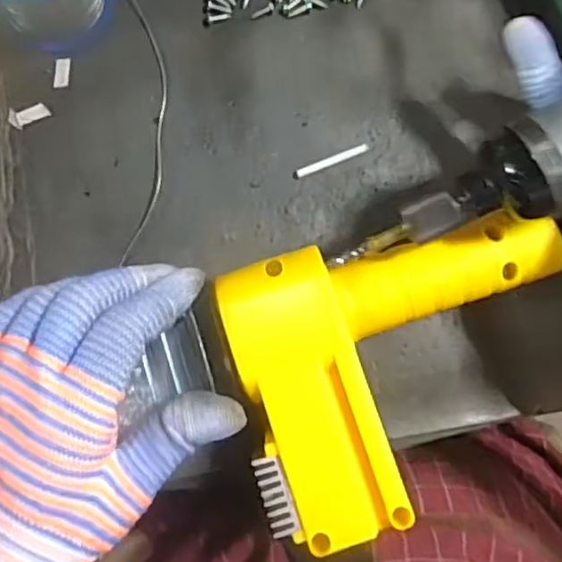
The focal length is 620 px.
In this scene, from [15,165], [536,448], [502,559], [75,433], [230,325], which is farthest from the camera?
[536,448]

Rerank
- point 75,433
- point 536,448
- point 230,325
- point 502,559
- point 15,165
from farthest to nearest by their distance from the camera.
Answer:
1. point 536,448
2. point 502,559
3. point 15,165
4. point 230,325
5. point 75,433

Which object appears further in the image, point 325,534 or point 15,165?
point 15,165

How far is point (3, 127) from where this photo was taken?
1.016 feet

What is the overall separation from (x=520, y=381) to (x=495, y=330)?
27 millimetres

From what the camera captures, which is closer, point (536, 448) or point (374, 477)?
point (374, 477)

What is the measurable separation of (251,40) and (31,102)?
0.124 m

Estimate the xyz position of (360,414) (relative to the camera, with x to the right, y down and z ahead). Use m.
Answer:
(0.032, 0.053, 0.273)

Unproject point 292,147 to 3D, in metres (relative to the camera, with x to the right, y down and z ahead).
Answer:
(0.006, -0.072, 0.322)

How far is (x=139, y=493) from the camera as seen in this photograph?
0.259 metres

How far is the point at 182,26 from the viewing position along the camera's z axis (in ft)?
1.049

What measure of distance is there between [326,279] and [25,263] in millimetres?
154

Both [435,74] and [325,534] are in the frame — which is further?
[435,74]

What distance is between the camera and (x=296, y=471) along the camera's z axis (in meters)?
0.269

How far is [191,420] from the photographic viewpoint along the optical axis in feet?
0.861

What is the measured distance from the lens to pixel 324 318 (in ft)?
0.877

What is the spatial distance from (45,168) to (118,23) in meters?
0.089

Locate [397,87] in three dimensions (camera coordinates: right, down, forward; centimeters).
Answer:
(6.4, -10.7, 33.1)

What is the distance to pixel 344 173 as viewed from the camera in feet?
1.065

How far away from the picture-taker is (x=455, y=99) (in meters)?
0.332

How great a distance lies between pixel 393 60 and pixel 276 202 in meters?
0.104

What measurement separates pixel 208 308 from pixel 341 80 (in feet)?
0.489

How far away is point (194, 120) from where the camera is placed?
0.318 metres
